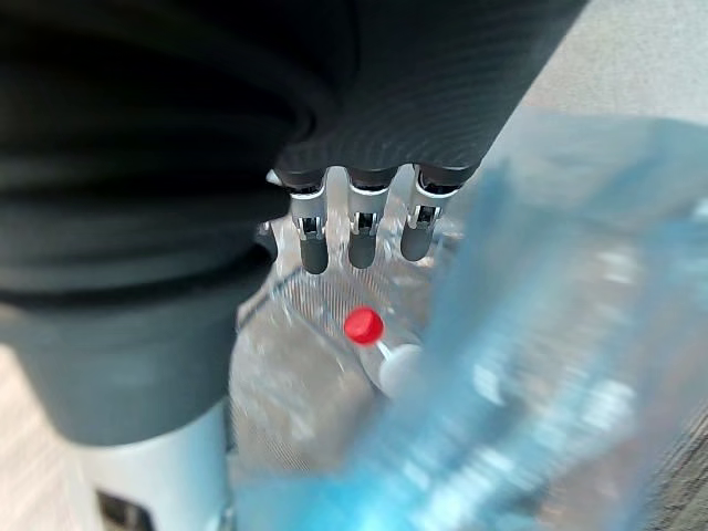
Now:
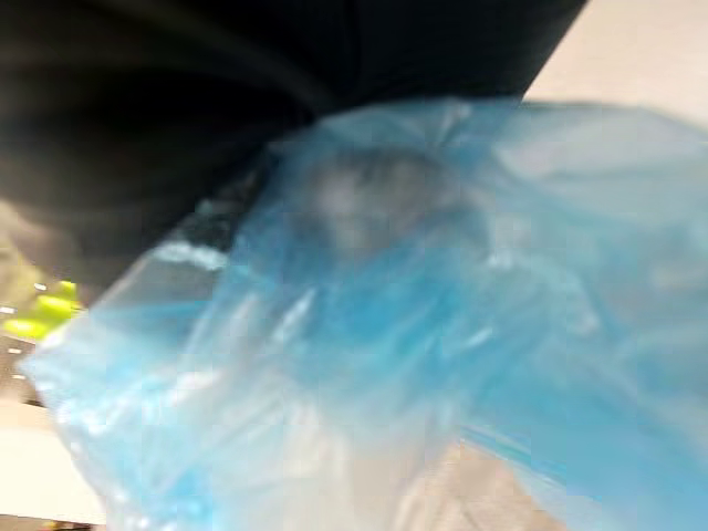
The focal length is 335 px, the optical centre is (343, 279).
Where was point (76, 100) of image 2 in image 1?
moved
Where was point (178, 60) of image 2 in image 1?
moved
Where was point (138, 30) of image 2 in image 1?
moved
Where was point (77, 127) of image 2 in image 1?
moved
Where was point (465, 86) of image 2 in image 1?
moved
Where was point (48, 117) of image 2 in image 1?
moved
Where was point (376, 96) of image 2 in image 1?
moved
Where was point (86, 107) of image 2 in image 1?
moved
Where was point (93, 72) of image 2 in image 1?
moved
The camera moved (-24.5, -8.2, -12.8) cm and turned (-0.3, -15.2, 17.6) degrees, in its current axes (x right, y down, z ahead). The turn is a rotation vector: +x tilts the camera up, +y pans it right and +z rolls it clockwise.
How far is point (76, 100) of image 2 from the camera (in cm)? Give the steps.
Match in image 1: it moved, so can't triangulate
Estimated depth ≈ 10.3 cm
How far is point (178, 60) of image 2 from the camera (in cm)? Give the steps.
Match in image 1: it moved, so can't triangulate
Estimated depth ≈ 10.9 cm
